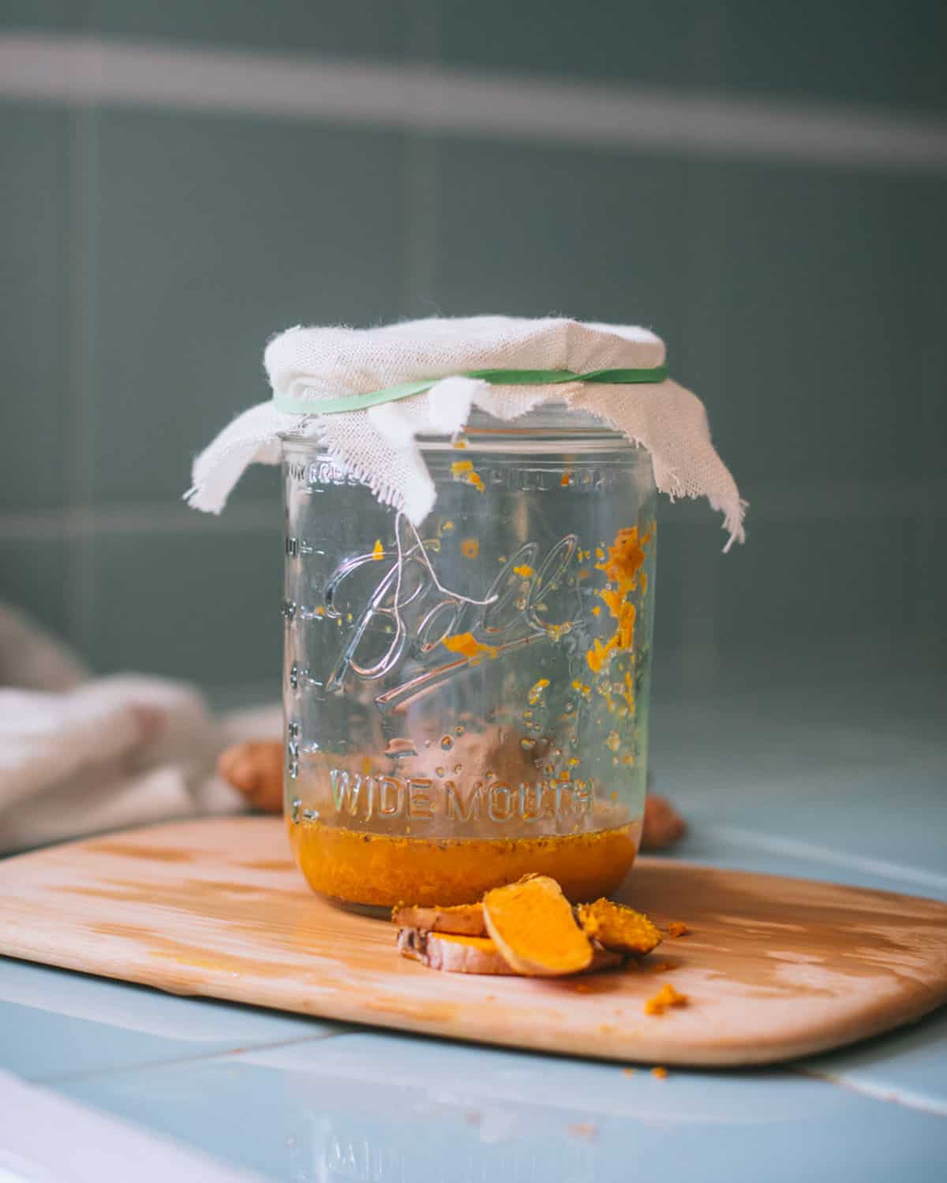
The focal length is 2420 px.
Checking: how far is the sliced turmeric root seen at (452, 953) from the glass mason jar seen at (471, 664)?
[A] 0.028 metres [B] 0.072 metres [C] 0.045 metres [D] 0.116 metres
[B] 0.072 metres
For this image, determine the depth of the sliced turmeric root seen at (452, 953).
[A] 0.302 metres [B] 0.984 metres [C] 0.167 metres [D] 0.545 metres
[D] 0.545 metres
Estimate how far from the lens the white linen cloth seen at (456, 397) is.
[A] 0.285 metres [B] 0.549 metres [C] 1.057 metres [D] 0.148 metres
[B] 0.549 metres
